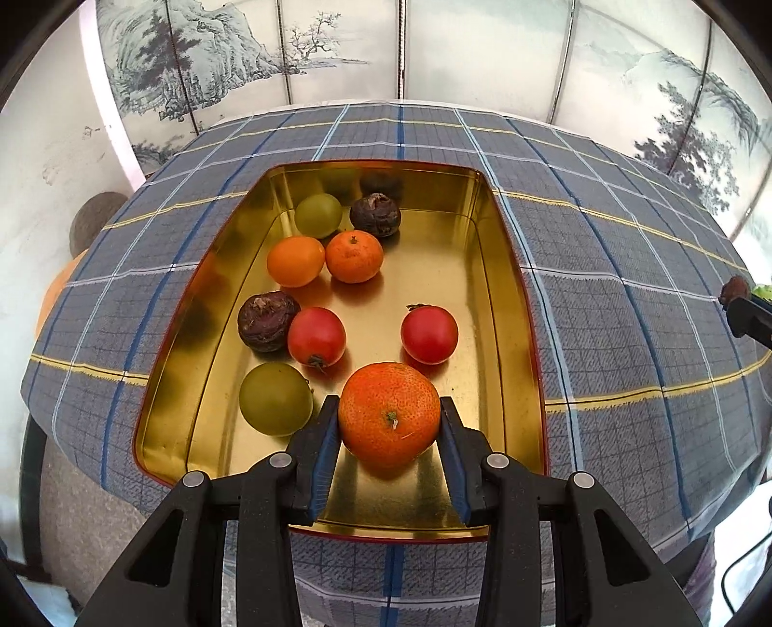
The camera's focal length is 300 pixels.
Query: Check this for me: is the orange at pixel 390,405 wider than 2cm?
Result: yes
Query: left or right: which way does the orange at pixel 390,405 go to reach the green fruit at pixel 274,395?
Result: left
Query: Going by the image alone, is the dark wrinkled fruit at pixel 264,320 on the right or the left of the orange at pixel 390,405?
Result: left
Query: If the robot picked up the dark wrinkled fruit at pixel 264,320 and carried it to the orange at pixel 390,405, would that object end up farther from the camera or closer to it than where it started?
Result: closer
